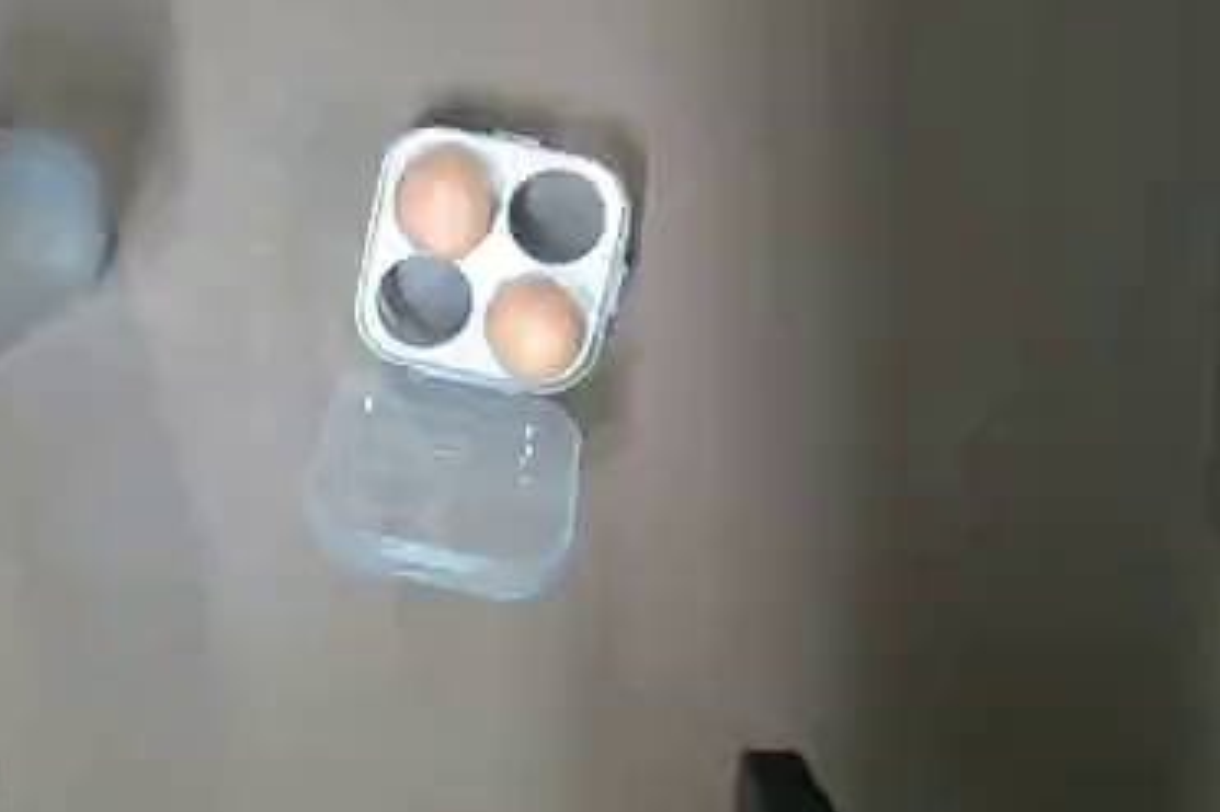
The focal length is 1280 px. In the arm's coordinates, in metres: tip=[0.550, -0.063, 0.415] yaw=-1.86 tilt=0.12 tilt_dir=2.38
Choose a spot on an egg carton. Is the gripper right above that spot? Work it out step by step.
Egg carton: at (498, 254)
Going straight down, the gripper lands at: (484, 265)
Gap right in the picture ≈ 0.006 m
Gap up in the picture ≈ 0.005 m
Picture right, in the arm's axes = (cos(yaw), sin(yaw)) = (cos(-1.86), sin(-1.86)) = (-0.285, -0.958)
Picture up, in the arm's axes = (-sin(yaw), cos(yaw)) = (0.958, -0.285)
Move = gap right × picture right + gap up × picture up = 0.006 × (-0.285, -0.958) + 0.005 × (0.958, -0.285) = (0.003, -0.007) m
New position = tip + move = (0.550, -0.063) + (0.003, -0.007) = (0.553, -0.070) m
Length of the move = √(0.003² + (-0.007)²) = 0.008 m
Lined up (within 0.02 m)? 0.008 < 0.02, so yes
